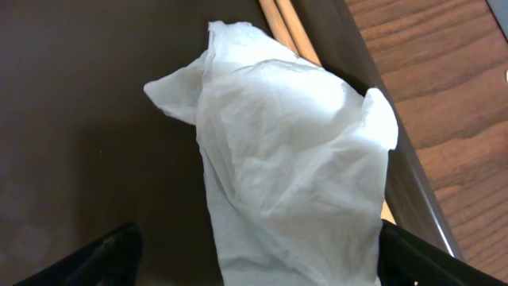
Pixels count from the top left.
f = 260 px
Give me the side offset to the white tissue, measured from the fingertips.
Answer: right by 1.5 cm
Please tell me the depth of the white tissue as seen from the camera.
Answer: 9.1 cm
